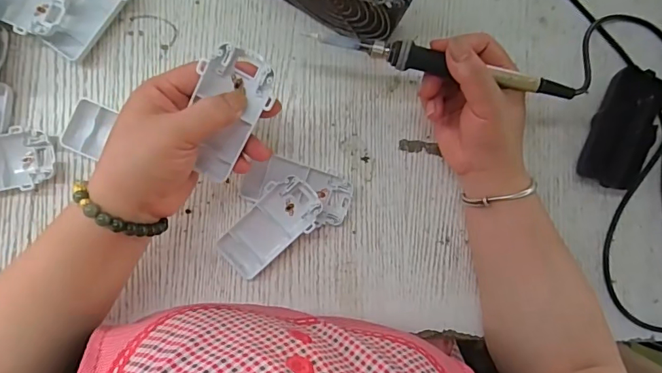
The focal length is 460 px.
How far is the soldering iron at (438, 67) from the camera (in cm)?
34.5
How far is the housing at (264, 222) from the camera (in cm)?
38.8
